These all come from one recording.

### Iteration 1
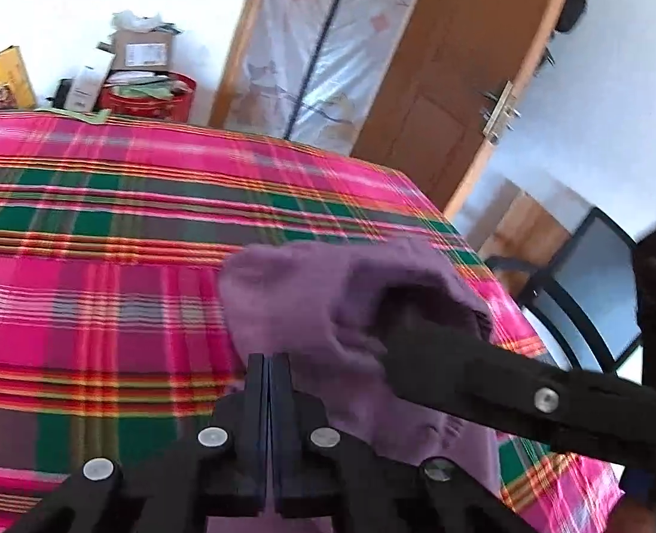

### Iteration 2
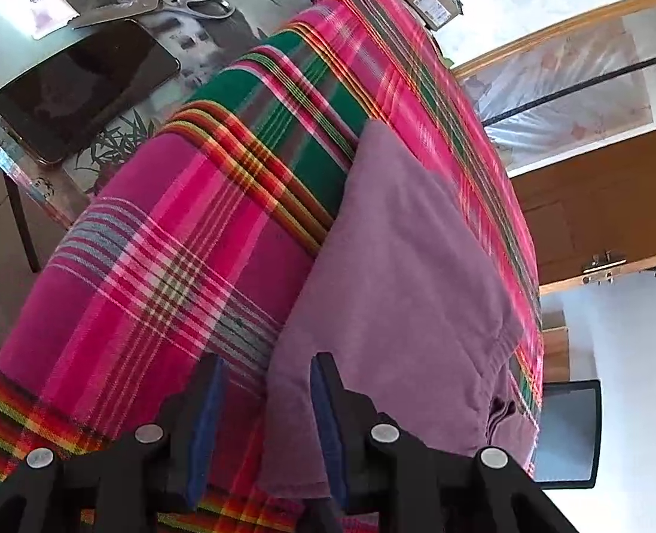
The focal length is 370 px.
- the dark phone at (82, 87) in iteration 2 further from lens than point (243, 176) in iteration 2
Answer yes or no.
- Yes
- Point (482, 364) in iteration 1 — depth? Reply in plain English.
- The scene depth at point (482, 364) in iteration 1 is 80 mm.
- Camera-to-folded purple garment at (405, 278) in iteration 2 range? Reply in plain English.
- The distance from the camera to the folded purple garment at (405, 278) in iteration 2 is 204 mm.
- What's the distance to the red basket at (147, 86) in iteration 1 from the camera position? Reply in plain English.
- The range from the camera to the red basket at (147, 86) in iteration 1 is 932 mm.
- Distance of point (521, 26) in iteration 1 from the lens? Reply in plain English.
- Point (521, 26) in iteration 1 is at a depth of 768 mm.
